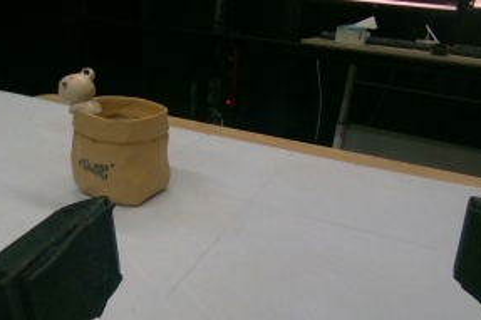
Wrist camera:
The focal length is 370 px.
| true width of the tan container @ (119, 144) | 7.7 centimeters |
